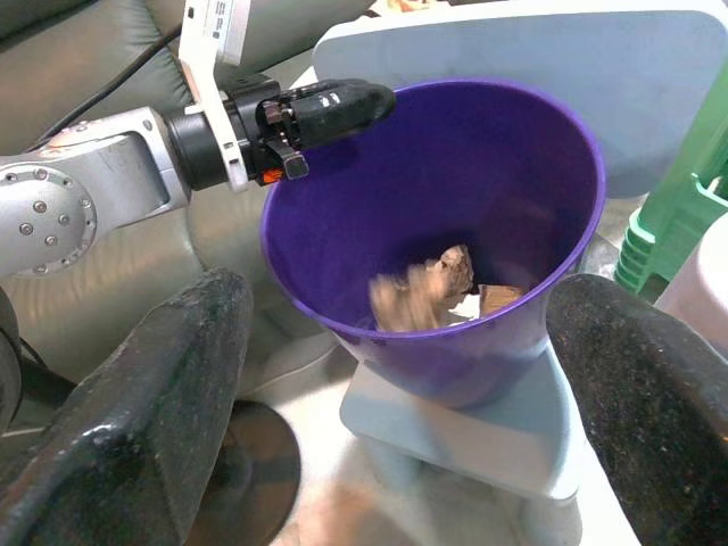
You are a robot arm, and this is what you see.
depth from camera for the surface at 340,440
about 0.866m

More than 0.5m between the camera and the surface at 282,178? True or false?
false

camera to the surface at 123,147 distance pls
about 0.233m

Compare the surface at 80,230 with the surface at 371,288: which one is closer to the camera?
the surface at 80,230

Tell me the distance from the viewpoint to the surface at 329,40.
about 0.472m

